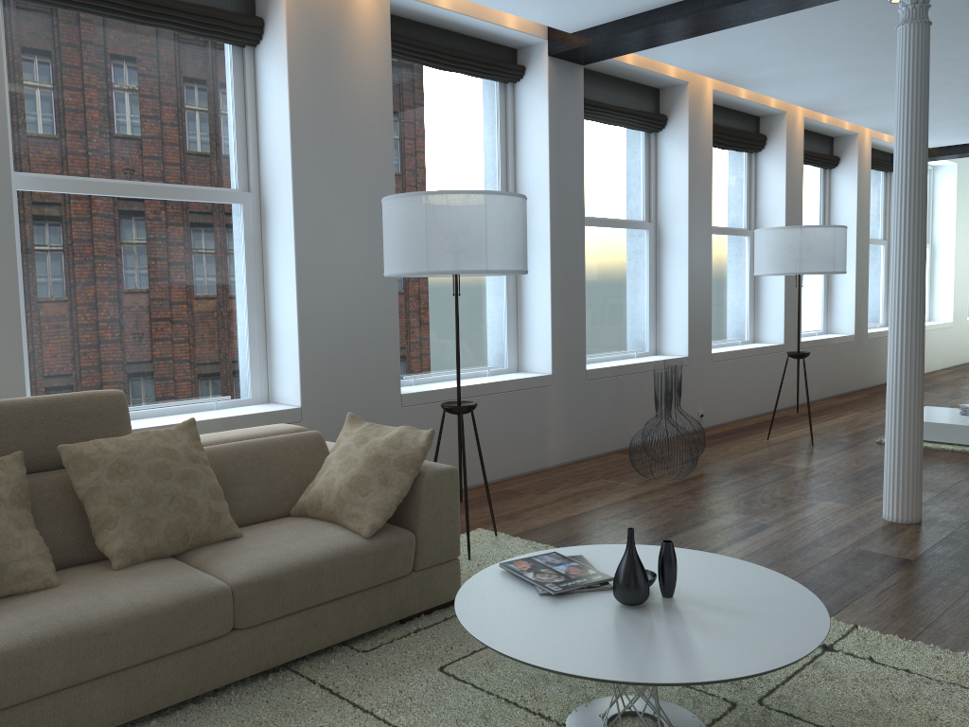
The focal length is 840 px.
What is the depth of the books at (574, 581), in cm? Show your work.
Edges: (534, 586), (612, 577)
Physical size ≈ 24.2 cm
Size in pixels = √((612 − 534)² + (586 − 577)²) = 79 px
Depth = focal length × physical size / size in pixels = 840 × 24.2 / 79 = 257.3 cm
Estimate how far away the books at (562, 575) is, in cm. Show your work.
Edges: (498, 563), (612, 578)
Physical size ≈ 35.0 cm
Size in pixels = √((612 − 498)² + (578 − 563)²) = 115 px
Depth = focal length × physical size / size in pixels = 840 × 35.0 / 115 = 255.7 cm
